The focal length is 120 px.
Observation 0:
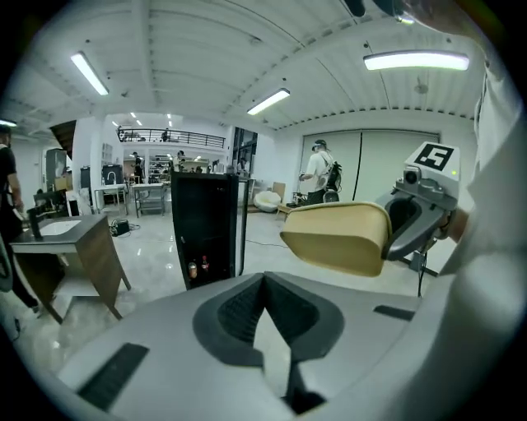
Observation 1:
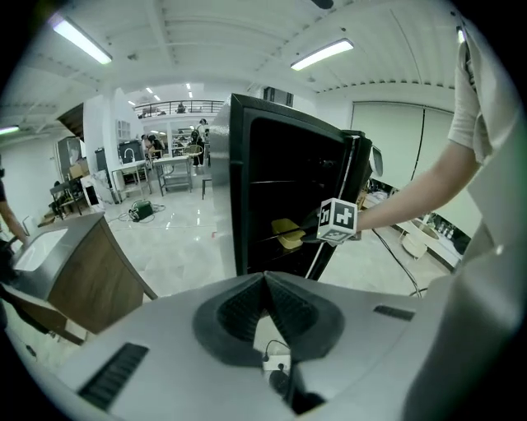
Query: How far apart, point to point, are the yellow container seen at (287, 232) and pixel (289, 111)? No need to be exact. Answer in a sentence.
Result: A string stretched from the yellow container seen at (287, 232) to pixel (289, 111) would measure 43 centimeters.
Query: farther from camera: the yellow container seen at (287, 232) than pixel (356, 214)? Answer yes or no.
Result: yes
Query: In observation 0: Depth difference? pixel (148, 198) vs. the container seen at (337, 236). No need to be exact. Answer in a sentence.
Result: With the container seen at (337, 236) set to zero depth, pixel (148, 198) sits at 243 centimeters.
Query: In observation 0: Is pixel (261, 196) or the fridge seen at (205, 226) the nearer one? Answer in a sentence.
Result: Weighing pixel (261, 196) against the fridge seen at (205, 226) for camera distance, the nearer is the fridge seen at (205, 226).
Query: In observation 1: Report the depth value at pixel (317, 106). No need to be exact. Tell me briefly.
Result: Measured from the camera, pixel (317, 106) is 288 centimeters away.
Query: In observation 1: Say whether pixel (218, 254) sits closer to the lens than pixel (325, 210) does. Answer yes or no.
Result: no
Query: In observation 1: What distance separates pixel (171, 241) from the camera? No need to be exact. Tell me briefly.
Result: The camera is separated from pixel (171, 241) by 124 centimeters.
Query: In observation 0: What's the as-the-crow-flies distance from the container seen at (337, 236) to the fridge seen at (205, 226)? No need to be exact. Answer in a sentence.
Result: The Euclidean distance from the container seen at (337, 236) to the fridge seen at (205, 226) measures 90 centimeters.
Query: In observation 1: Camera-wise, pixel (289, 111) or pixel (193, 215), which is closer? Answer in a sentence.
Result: For pixel (289, 111) versus pixel (193, 215), closer to the camera is pixel (289, 111).
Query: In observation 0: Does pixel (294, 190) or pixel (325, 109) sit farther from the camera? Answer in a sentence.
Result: As for pixel (294, 190) and pixel (325, 109), the farther away is pixel (294, 190).
